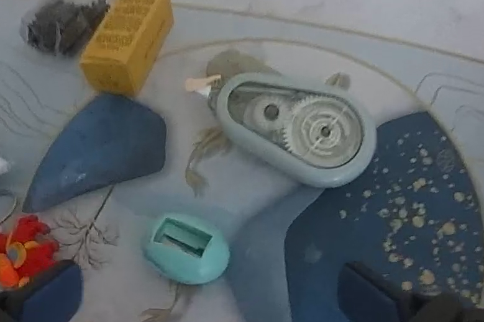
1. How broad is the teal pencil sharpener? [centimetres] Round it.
About 4 cm, judging by the image.
